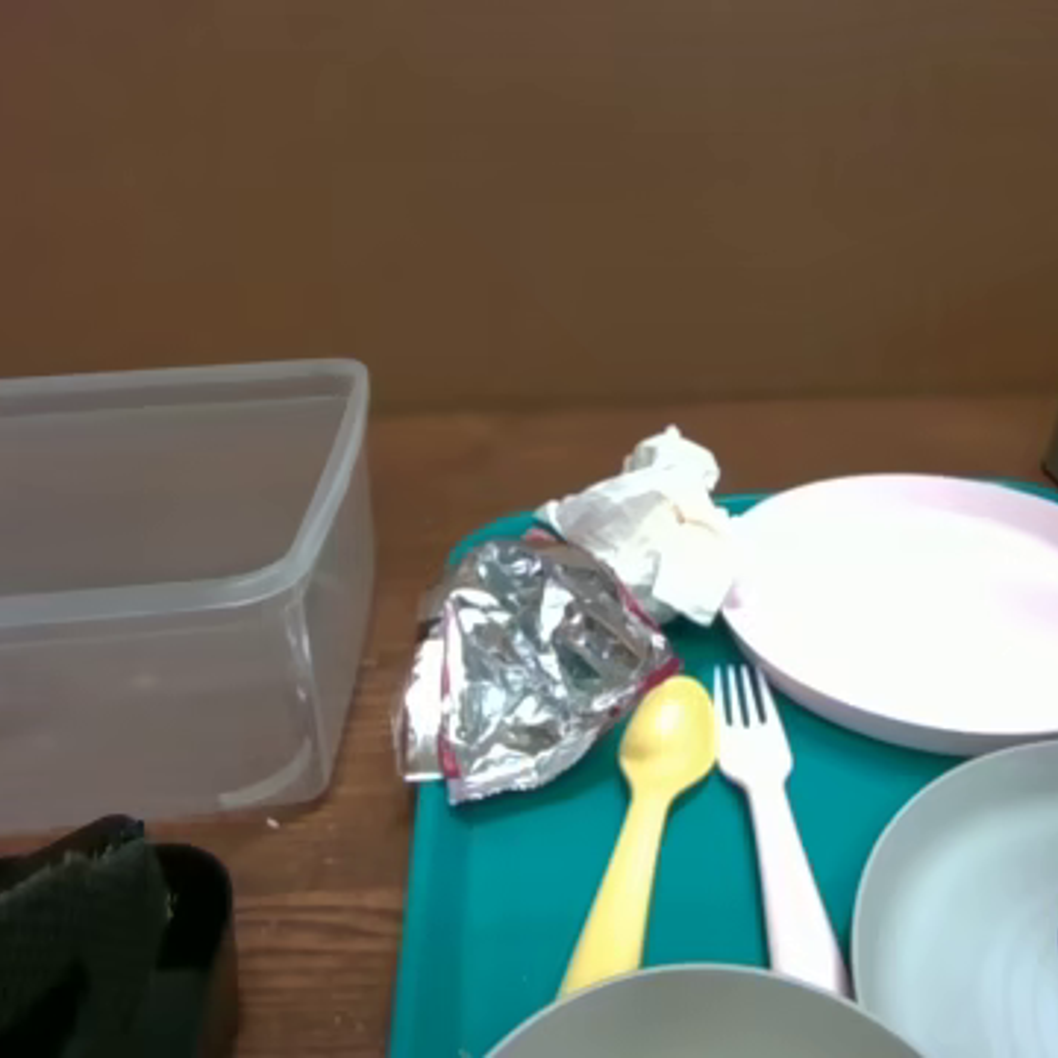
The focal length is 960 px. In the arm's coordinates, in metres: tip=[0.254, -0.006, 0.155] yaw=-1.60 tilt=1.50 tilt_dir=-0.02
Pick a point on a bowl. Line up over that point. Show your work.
Bowl: at (715, 1012)
Where the gripper would land: below the picture
Error right in the picture ≈ 0.019 m
Error up in the picture ≈ 0.064 m
Picture right, in the arm's axes = (cos(yaw), sin(yaw)) = (cos(-1.60), sin(-1.60)) = (-0.029, -1.000)
Picture up, in the arm's axes = (-sin(yaw), cos(yaw)) = (1.000, -0.029)
Move = error right × picture right + error up × picture up = 0.019 × (-0.029, -1.000) + 0.064 × (1.000, -0.029) = (0.063, -0.021) m
Goal = tip + move = (0.254, -0.006) + (0.063, -0.021) = (0.317, -0.027) m
Distance to move = √(0.063² + (-0.021)²) = 0.066 m
Lined up before the move (within 0.02 m)? 0.066 ≥ 0.02, so no
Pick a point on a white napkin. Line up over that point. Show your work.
White napkin: at (650, 524)
Where the gripper would land: below the picture
Error right in the picture ≈ 0.009 m
Error up in the picture ≈ 0.262 m
Picture right, in the arm's axes = (cos(yaw), sin(yaw)) = (cos(-1.60), sin(-1.60)) = (-0.029, -1.000)
Picture up, in the arm's axes = (-sin(yaw), cos(yaw)) = (1.000, -0.029)
Move = error right × picture right + error up × picture up = 0.009 × (-0.029, -1.000) + 0.262 × (1.000, -0.029) = (0.262, -0.017) m
Goal = tip + move = (0.254, -0.006) + (0.262, -0.017) = (0.516, -0.023) m
Distance to move = √(0.262² + (-0.017)²) = 0.263 m
Lined up before the move (within 0.02 m)? 0.263 ≥ 0.02, so no
